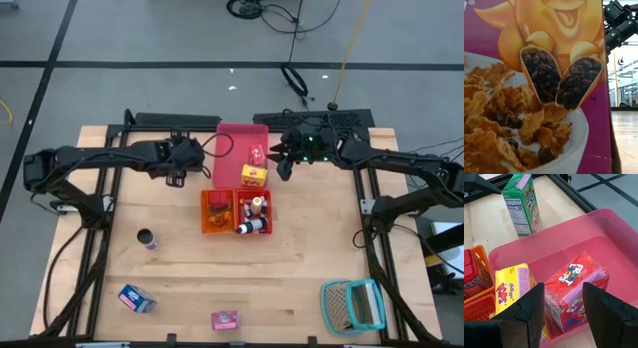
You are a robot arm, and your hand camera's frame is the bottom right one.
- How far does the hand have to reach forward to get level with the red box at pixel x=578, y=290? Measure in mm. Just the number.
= 40
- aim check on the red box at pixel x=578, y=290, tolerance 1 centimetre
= no
